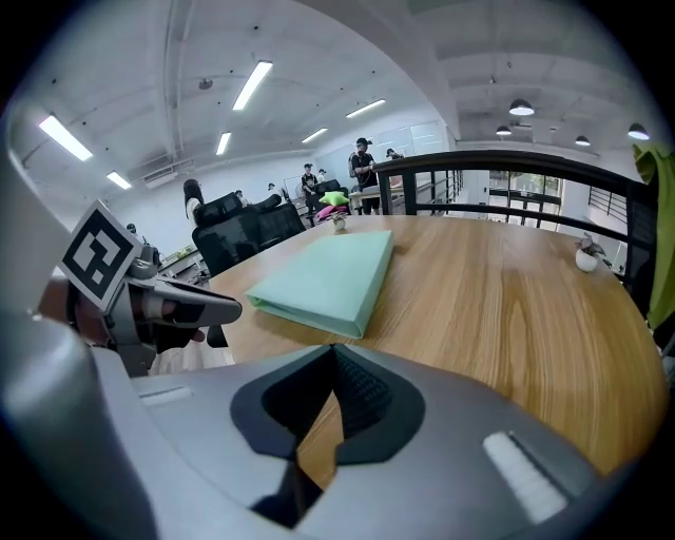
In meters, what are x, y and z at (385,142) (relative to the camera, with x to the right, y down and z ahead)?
(1.564, -3.930, 4.227)

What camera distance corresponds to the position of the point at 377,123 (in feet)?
13.116

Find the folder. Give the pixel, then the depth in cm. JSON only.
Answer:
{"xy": [327, 277], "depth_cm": 29.4}

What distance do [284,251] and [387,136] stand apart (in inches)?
220.53

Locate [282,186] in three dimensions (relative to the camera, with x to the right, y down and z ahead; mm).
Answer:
(-2014, -2924, 5330)

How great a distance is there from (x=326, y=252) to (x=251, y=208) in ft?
3.235

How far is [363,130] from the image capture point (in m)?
4.365

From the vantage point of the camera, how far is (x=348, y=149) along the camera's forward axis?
16.608 ft

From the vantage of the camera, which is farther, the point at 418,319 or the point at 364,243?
the point at 364,243

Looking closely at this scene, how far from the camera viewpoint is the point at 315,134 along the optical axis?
4572 millimetres

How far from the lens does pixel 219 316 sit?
139mm

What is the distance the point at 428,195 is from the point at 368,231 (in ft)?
5.271

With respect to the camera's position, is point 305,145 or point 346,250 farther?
point 305,145

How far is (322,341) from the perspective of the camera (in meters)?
0.213

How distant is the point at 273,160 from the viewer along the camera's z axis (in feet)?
16.147

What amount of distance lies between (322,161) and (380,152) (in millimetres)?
2577

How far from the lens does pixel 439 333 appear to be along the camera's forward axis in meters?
0.175

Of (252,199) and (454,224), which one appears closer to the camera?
(454,224)
